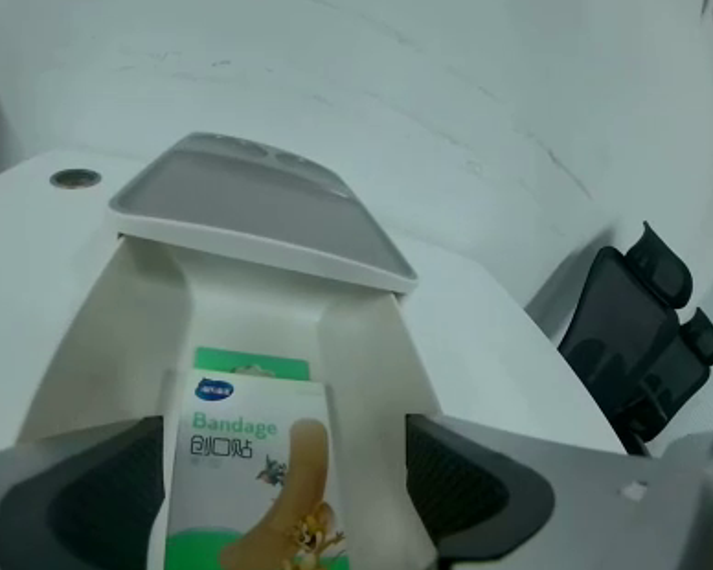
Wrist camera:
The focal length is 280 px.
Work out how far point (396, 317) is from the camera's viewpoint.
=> 17.5 cm.
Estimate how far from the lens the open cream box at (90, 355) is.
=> 8.4 cm.
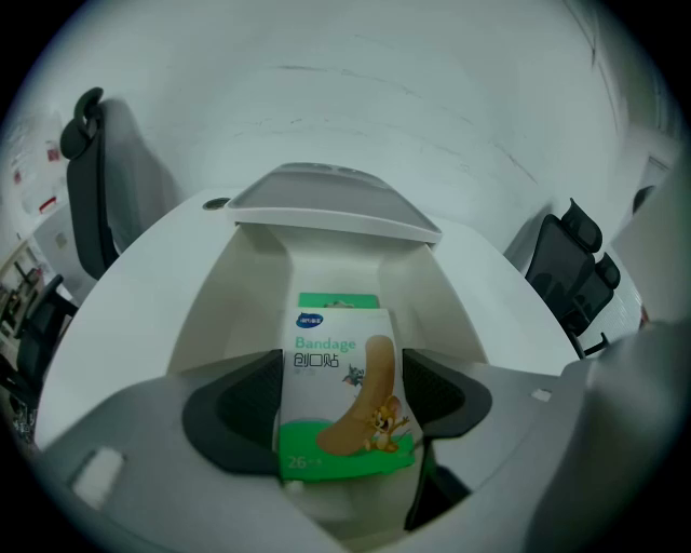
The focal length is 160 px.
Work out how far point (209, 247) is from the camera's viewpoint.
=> 19.3 cm.
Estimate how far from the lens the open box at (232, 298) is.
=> 10.7 cm.
